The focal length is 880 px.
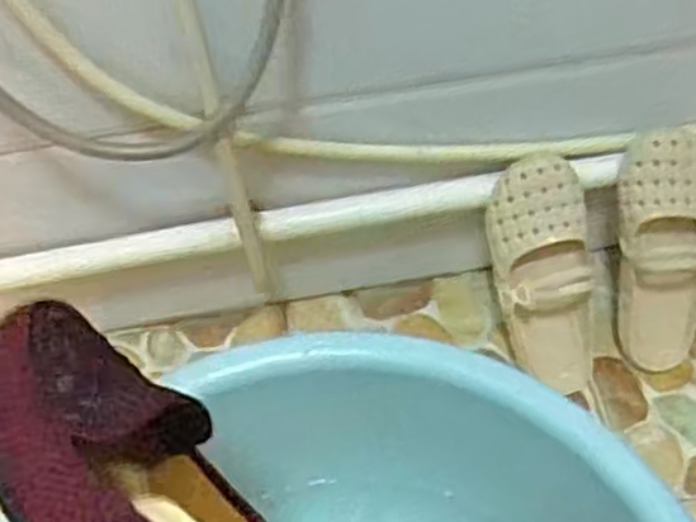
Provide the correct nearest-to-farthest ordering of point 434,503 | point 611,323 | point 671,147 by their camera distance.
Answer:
point 434,503, point 671,147, point 611,323

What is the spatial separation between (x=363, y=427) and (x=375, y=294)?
1.107 ft

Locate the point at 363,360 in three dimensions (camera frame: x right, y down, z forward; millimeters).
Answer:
(10, 63, 557)

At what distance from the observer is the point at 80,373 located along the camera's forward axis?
1.175 feet

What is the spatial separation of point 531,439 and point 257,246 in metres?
0.308

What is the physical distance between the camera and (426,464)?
0.637 metres

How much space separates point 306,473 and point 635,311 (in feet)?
1.192

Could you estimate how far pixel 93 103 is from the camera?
69.6 centimetres

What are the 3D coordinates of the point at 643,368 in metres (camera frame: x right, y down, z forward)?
(0.291, 0.106, 0.867)

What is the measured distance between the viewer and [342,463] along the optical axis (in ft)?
2.213

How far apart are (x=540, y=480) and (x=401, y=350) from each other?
119mm

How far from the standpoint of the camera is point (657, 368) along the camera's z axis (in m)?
0.859

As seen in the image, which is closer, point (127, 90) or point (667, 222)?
point (127, 90)

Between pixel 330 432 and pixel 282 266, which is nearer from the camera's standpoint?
pixel 330 432

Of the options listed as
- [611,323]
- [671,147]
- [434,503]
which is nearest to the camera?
[434,503]

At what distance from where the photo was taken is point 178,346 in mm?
963

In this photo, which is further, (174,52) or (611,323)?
(611,323)

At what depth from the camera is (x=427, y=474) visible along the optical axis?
0.636 meters

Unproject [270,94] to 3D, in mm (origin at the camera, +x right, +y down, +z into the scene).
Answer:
(-62, -135, 716)

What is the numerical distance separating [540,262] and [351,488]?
279 mm

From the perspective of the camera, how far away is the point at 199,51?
65.7cm

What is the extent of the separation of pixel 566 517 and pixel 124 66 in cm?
44.2

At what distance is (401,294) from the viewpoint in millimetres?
984
